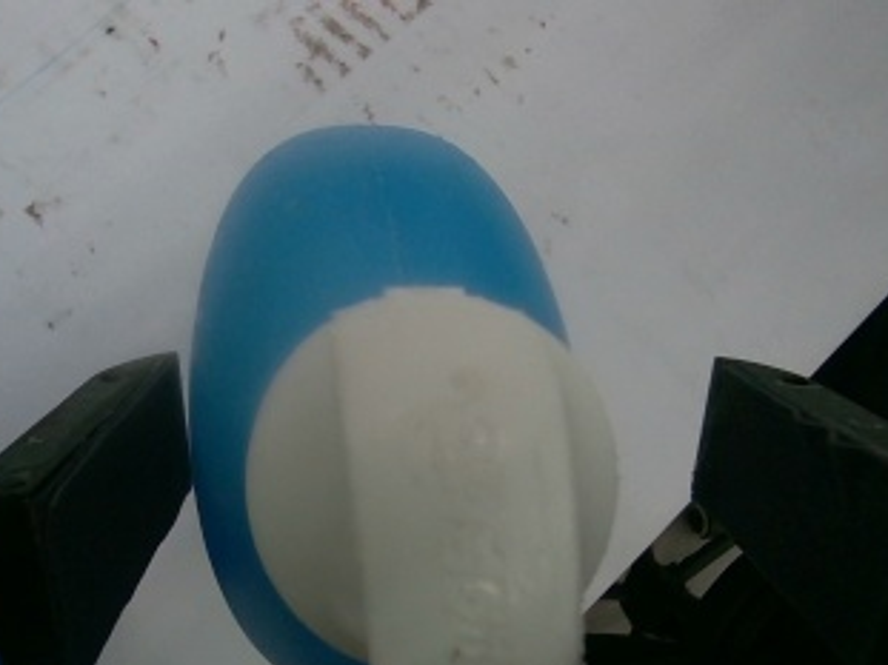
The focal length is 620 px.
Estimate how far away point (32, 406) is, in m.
0.226
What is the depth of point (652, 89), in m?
0.262
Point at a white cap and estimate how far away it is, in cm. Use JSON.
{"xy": [432, 466], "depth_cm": 4.5}
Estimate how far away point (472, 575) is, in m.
0.043
